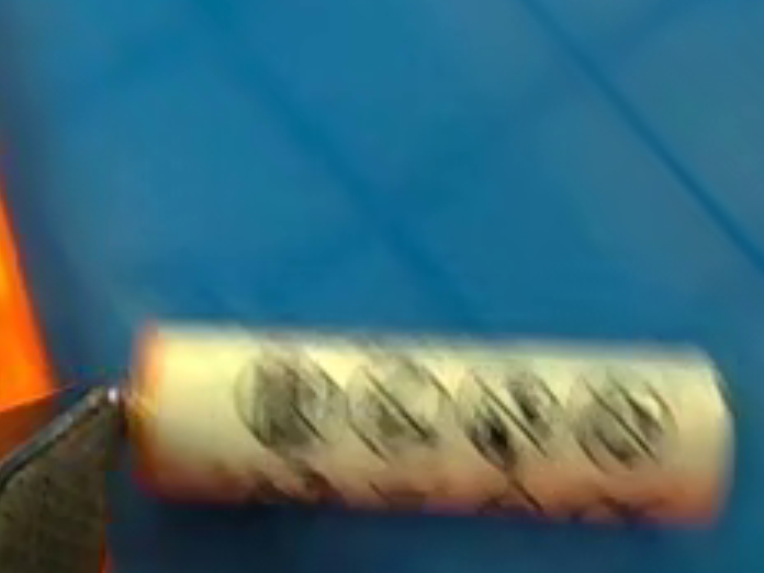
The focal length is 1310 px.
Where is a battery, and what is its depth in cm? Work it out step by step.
Location: (245, 413)
Edge pixels: (427, 508), (434, 340)
Size in the image = √((434 − 427)² + (508 − 340)²) = 168 px
True size ≈ 1.4 cm
Depth = focal length × true size / size in the image = 1310 × 1.4 / 168 = 10.9 cm
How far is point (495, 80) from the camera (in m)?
0.126
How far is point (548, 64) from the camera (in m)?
0.127
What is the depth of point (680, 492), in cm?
10.5
